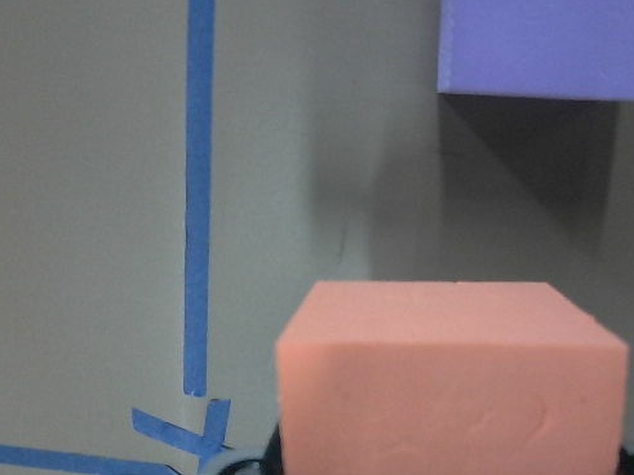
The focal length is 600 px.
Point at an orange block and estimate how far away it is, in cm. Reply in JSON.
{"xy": [451, 412], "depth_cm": 10.3}
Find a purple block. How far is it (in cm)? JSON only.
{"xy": [559, 26], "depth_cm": 16.0}
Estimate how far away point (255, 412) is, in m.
0.262
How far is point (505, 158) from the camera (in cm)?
23.0
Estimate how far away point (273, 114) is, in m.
0.229
